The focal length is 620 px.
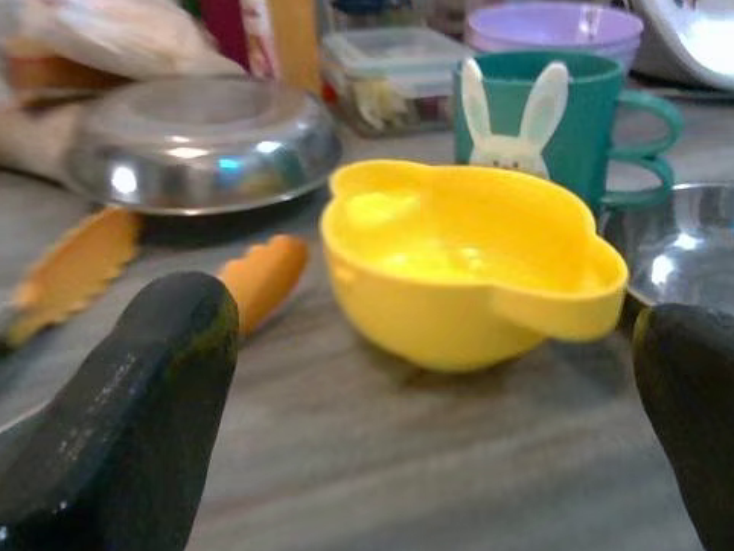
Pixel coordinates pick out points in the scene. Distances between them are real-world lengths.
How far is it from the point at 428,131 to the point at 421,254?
23.3 cm

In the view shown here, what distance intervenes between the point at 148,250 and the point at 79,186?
0.06 meters

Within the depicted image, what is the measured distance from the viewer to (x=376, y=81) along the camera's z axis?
17.96 inches

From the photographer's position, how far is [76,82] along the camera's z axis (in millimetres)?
427

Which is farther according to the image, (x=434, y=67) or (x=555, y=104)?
(x=434, y=67)

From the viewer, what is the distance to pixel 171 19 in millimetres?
434

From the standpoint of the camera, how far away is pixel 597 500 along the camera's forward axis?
0.590ft

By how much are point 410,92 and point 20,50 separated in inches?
10.41

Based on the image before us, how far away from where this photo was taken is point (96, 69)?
417 millimetres

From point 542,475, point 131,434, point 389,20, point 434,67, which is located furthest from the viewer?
point 389,20

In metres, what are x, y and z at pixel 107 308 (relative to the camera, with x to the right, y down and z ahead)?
(-0.115, 0.015, 0.282)

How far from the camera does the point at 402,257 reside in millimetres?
278

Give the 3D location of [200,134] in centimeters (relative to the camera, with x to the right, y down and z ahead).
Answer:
(-8.8, -7.5, 33.4)

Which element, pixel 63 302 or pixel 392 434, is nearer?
pixel 392 434

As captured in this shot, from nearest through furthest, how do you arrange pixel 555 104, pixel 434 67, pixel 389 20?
pixel 555 104
pixel 434 67
pixel 389 20

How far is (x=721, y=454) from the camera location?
75 millimetres

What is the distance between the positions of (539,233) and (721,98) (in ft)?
1.28

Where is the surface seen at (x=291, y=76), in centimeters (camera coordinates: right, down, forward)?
(-5.4, -14.5, 45.6)

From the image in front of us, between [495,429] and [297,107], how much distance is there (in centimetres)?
24.2

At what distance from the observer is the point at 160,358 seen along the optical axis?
0.235 ft

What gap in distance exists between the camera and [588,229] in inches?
8.75

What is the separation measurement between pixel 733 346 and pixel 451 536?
11.9 cm

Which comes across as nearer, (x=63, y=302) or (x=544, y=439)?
(x=544, y=439)
